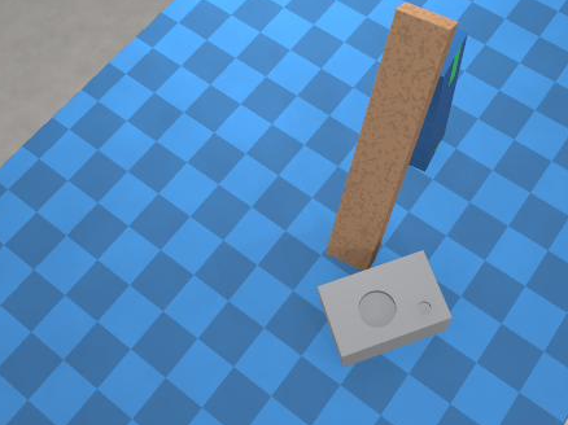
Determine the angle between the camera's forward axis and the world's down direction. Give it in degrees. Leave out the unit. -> 24
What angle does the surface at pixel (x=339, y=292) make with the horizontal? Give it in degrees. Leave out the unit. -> 0
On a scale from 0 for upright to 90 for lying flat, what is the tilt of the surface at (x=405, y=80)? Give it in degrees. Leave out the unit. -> 33
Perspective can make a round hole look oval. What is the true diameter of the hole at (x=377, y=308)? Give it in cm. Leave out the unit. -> 3
